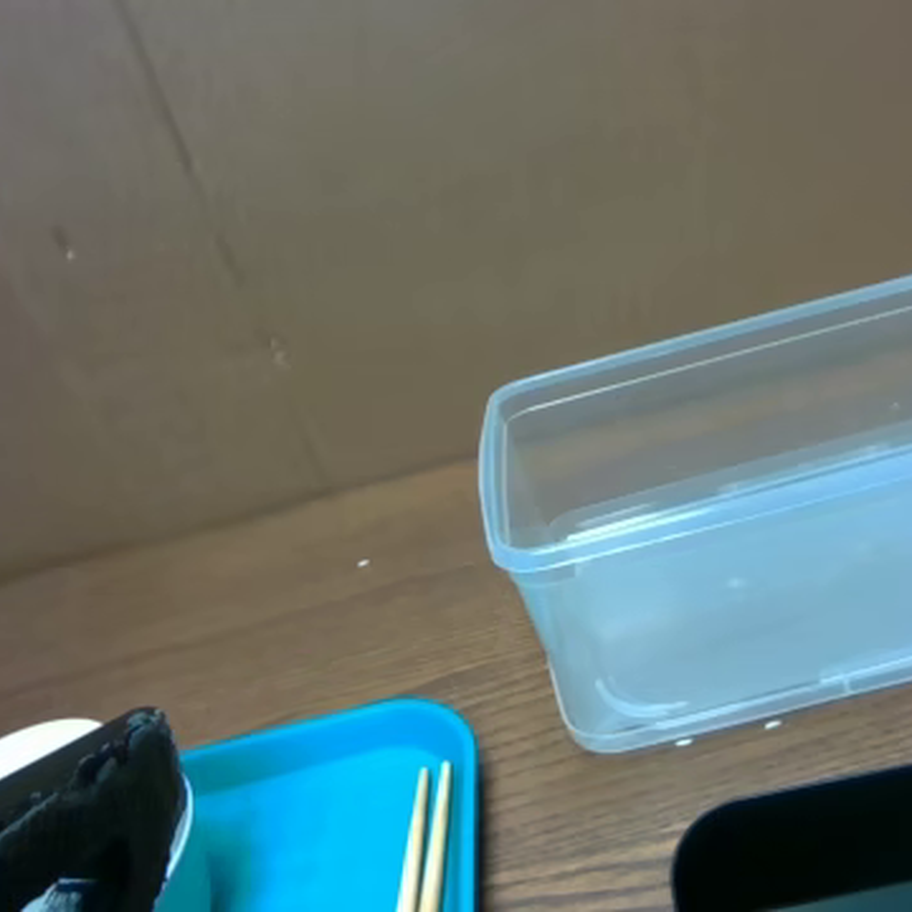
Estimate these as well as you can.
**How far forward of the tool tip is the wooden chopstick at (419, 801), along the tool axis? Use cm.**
Roughly 17.3 centimeters.

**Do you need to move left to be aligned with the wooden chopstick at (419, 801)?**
Yes.

